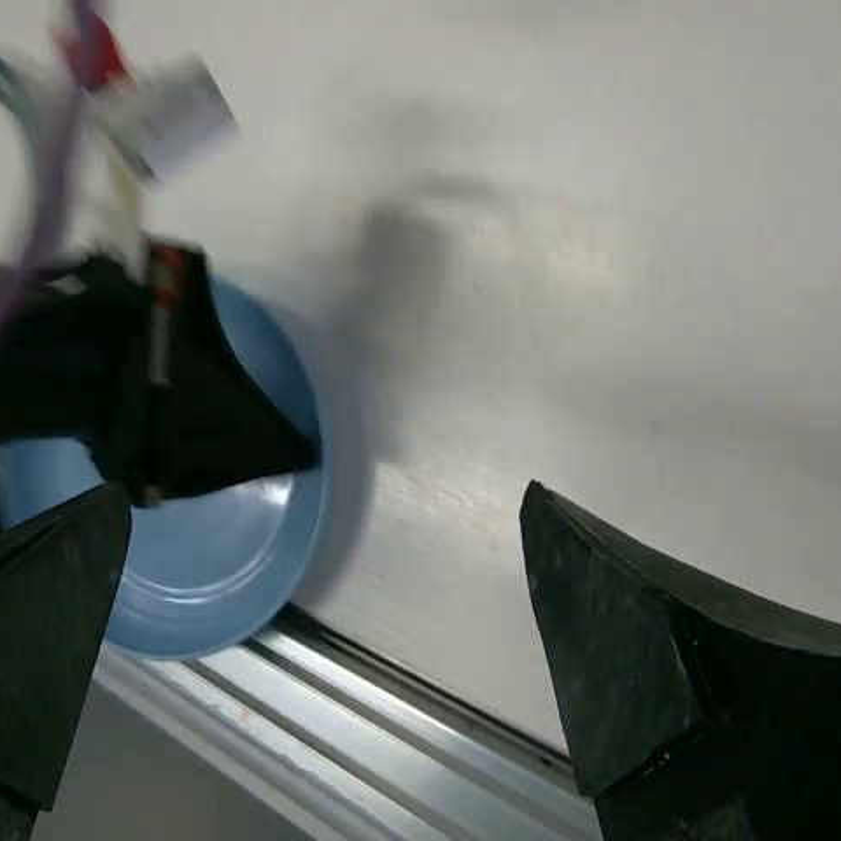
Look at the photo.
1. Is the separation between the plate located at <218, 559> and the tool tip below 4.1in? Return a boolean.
false
